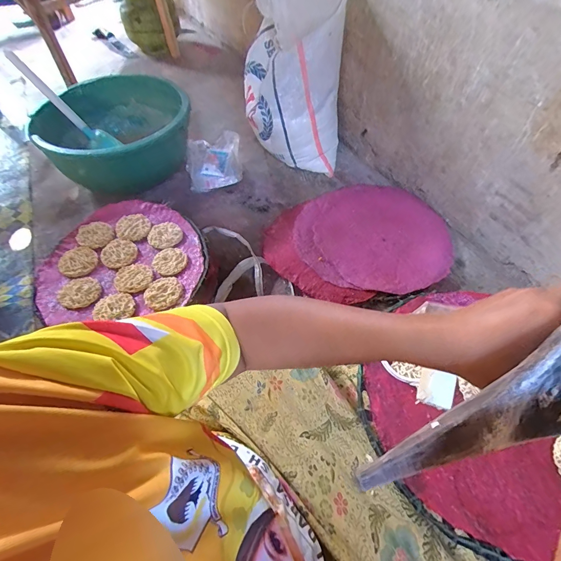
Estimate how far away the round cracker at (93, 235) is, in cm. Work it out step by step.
Edge pixels: (75, 235), (115, 235)
Actual span ≈ 9.0 cm
Span in the image = 115 − 75 = 40 px
Focal length ≈ 340 px
Depth = focal length × actual span ÷ span in the image = 340 × 9.0 ÷ 40 = 76.5 cm
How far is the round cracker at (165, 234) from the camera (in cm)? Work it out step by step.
Edge pixels: (146, 237), (183, 237)
Actual span ≈ 8.4 cm
Span in the image = 183 − 146 = 37 px
Depth = focal length × actual span ÷ span in the image = 340 × 8.4 ÷ 37 = 77.2 cm
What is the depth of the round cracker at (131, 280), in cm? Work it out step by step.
Edge pixels: (113, 279), (154, 279)
Actual span ≈ 8.4 cm
Span in the image = 154 − 113 = 41 px
Depth = focal length × actual span ÷ span in the image = 340 × 8.4 ÷ 41 = 69.7 cm
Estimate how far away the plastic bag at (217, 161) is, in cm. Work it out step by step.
Edge pixels: (224, 131), (224, 187)
Actual span ≈ 17.9 cm
Span in the image = 187 − 131 = 56 px
Depth = focal length × actual span ÷ span in the image = 340 × 17.9 ÷ 56 = 108.7 cm
